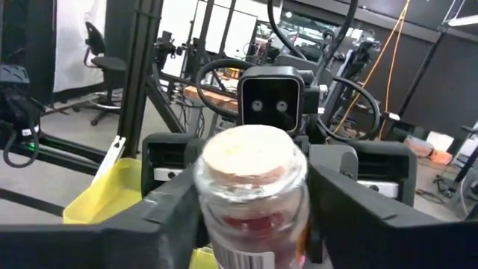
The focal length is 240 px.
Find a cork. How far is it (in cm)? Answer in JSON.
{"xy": [248, 153], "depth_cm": 8.1}
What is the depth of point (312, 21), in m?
4.079
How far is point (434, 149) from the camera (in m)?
4.673
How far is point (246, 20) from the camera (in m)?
3.547
